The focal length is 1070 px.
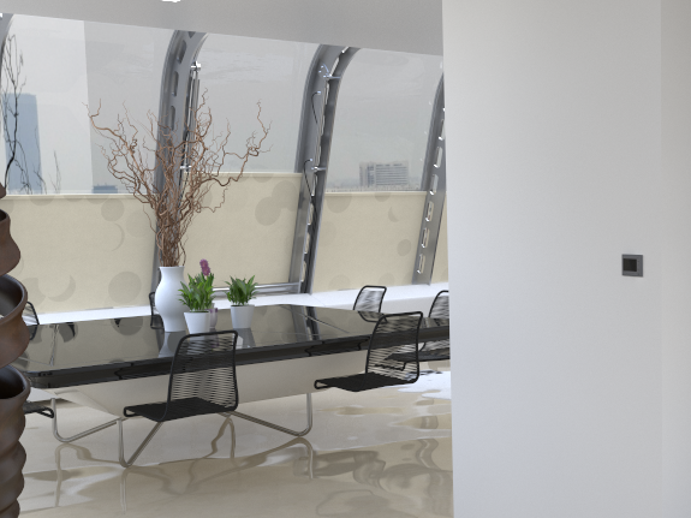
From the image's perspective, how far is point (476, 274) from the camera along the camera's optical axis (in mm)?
4407

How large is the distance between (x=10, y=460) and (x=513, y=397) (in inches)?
80.6

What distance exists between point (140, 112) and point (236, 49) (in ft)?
3.35

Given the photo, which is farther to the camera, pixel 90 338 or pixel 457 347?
pixel 90 338

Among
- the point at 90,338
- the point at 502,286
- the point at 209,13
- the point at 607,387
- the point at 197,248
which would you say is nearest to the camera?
the point at 607,387

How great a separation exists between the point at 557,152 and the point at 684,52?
2.17 ft

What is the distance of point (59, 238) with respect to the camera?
9.32 meters

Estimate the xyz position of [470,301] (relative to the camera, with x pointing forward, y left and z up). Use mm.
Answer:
(4469, -528, -177)

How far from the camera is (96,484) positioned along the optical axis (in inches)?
244

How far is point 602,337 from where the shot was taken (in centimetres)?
356

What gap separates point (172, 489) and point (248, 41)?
4868mm

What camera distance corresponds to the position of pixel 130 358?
587 cm

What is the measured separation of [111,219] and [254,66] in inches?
74.4

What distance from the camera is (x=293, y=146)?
10440 mm

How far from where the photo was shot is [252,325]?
24.5 feet

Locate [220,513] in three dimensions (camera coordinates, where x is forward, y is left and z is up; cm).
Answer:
(547, 64, -131)

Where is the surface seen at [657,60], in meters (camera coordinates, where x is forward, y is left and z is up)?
(3.24, -0.96, 0.61)

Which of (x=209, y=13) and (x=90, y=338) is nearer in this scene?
(x=90, y=338)

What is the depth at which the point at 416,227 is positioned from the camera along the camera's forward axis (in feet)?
37.9

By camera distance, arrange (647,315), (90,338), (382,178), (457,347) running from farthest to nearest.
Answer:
(382,178) > (90,338) > (457,347) > (647,315)

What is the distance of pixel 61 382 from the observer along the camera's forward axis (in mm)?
5637

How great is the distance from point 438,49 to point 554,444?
19.4 feet
